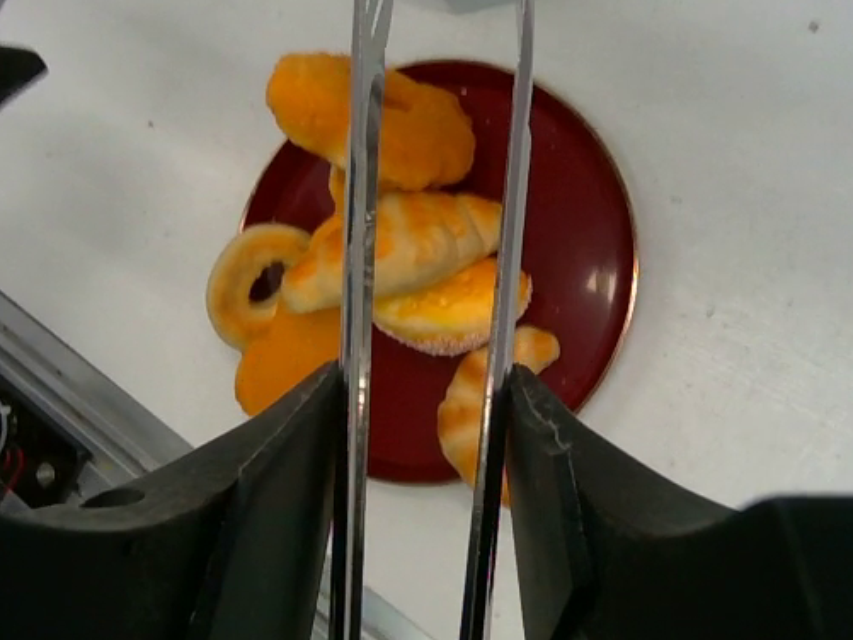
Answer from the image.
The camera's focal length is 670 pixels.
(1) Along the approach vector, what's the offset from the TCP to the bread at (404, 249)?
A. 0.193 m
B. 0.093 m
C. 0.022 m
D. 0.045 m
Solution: A.
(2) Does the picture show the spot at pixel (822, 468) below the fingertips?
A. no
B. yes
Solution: B.
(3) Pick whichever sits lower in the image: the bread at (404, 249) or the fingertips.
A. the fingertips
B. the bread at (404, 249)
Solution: A.
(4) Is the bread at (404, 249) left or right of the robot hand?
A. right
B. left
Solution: B.
